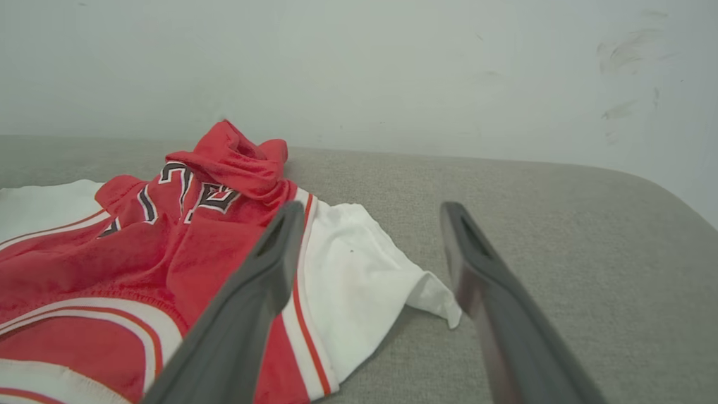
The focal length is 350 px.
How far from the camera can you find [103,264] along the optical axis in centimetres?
22.6

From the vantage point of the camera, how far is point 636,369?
0.630ft

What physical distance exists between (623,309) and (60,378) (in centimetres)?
34.5

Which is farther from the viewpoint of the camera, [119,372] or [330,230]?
[330,230]

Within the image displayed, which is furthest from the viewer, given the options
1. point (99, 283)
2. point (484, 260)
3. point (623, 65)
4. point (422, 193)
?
point (623, 65)

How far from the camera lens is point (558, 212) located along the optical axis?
31.7 cm

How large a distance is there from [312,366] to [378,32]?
1.526 feet

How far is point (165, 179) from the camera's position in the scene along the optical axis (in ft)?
0.862

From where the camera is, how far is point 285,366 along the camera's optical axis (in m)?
0.186

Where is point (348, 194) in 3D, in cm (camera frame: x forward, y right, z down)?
(33.3, -1.0, -0.8)

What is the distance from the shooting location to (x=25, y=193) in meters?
0.332

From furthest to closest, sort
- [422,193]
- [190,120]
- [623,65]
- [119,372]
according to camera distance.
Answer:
[190,120] → [623,65] → [422,193] → [119,372]

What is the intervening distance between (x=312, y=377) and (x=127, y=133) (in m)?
0.660

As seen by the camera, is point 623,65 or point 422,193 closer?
point 422,193

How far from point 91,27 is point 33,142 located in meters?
0.221

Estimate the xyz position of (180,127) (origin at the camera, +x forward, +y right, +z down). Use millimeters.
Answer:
(628, -324, -135)

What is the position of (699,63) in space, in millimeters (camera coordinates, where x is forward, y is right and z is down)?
(456, 492, -201)

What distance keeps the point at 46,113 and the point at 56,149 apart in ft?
1.059

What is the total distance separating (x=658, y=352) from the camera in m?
0.200

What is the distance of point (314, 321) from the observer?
21.5 cm

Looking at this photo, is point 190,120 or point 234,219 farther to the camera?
point 190,120

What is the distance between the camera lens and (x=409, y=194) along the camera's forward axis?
1.095ft

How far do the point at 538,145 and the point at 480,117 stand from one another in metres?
0.111
